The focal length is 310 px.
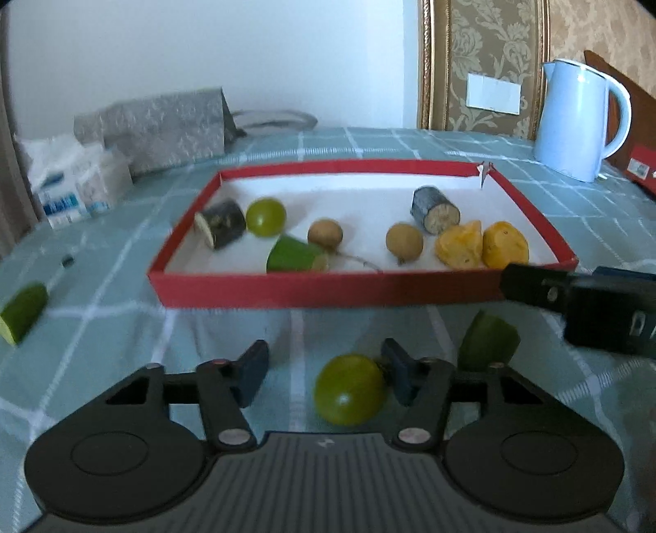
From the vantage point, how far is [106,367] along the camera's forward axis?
0.16 metres

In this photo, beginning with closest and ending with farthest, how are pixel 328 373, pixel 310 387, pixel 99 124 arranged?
pixel 328 373 → pixel 310 387 → pixel 99 124

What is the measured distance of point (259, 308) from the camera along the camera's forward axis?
0.658 ft

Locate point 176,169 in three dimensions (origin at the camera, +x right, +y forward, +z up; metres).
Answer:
(-0.244, 0.441, 0.170)

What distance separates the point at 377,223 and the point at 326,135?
339 millimetres

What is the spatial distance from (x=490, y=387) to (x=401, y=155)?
0.43 m

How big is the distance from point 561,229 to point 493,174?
4.18 inches

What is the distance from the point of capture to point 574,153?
406mm

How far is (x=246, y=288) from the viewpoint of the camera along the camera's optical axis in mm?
186

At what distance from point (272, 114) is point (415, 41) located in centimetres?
38.7

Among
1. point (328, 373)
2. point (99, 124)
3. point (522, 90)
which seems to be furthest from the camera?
point (522, 90)

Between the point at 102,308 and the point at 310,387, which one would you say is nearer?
the point at 310,387

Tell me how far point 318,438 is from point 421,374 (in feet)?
0.17

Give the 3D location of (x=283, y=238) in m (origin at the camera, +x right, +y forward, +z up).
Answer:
(-0.028, 0.200, 0.023)

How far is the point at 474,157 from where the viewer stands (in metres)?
0.45

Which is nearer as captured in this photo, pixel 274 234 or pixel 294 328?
pixel 294 328

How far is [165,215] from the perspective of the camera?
0.32 metres

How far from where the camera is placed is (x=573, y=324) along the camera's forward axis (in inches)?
3.13

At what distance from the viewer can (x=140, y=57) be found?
536mm

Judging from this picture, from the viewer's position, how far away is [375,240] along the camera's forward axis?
257mm

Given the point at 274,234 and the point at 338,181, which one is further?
the point at 338,181

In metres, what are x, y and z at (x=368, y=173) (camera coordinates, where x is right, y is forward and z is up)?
(0.047, 0.326, 0.111)

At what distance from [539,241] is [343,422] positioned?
0.23m
